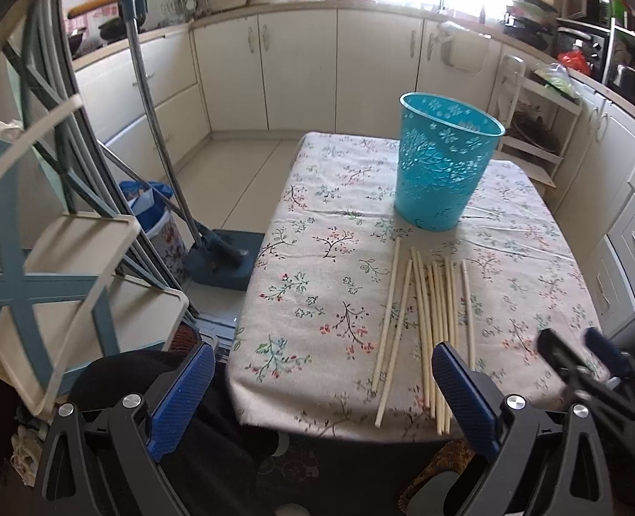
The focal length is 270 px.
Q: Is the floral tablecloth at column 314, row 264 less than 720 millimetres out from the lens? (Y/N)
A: Y
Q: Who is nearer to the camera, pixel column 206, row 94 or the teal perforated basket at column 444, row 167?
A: teal perforated basket at column 444, row 167
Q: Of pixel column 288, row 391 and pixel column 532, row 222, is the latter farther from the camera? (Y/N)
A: Y
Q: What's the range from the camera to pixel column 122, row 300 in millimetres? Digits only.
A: 383
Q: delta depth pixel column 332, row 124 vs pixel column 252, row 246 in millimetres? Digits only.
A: 385
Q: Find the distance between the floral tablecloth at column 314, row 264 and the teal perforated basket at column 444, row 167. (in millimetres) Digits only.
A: 187
